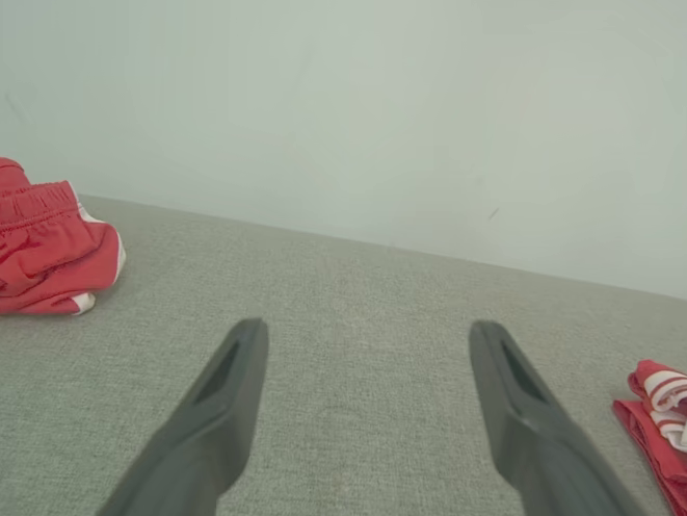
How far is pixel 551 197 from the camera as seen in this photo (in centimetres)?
65.9

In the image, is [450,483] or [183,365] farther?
[183,365]

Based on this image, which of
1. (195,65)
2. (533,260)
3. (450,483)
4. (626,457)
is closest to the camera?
(450,483)

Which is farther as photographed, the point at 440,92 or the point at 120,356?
the point at 440,92

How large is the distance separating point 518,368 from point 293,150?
56.7cm

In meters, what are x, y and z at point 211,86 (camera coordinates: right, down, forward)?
(-0.150, -0.193, 0.599)

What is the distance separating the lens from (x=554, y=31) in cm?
58.6

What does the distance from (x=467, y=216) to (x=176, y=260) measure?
16.35 inches

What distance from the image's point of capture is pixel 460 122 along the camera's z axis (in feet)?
2.038

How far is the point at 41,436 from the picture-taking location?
21.1 centimetres

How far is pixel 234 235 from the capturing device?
1.415ft

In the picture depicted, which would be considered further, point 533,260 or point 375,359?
point 533,260

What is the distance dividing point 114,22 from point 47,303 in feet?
1.369

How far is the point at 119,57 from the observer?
58.5 centimetres

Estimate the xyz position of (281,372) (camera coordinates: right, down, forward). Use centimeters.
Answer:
(-3.4, 6.3, 27.0)

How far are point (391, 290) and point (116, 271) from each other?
0.621 feet

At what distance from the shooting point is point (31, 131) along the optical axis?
61.0 cm

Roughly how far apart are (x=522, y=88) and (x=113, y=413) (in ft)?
1.847

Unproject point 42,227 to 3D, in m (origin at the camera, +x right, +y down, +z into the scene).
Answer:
(-0.170, -0.017, 0.286)

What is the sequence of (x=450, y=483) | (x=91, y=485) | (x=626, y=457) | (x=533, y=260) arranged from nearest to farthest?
(x=91, y=485)
(x=450, y=483)
(x=626, y=457)
(x=533, y=260)

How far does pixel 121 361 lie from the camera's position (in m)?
0.259

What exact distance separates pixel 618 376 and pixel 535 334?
0.201 ft

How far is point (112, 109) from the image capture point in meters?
0.604
